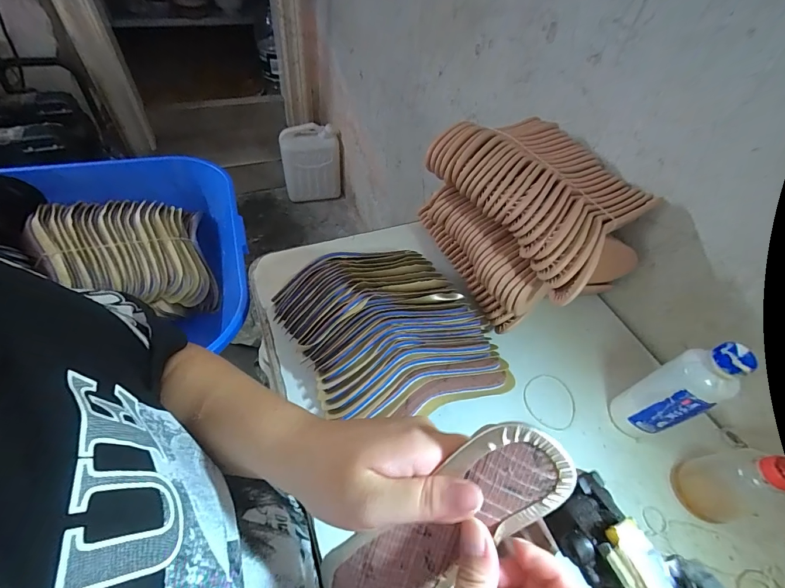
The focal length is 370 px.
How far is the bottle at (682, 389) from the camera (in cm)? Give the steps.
Edges: (615, 426), (751, 350)
Real size ≈ 17.5 cm
Size in pixels = sqrt((751 - 615)^2 + (426 - 350)^2) = 156 px
Depth = focal length * real size / size in pixels = 370 * 17.5 / 156 = 41.5 cm
